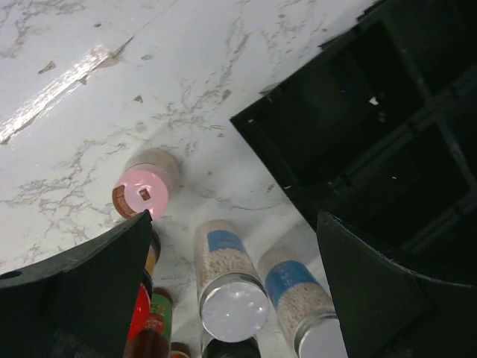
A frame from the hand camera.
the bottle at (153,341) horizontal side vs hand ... left
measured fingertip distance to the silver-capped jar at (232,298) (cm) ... 11.1
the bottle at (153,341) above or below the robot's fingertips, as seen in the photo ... below
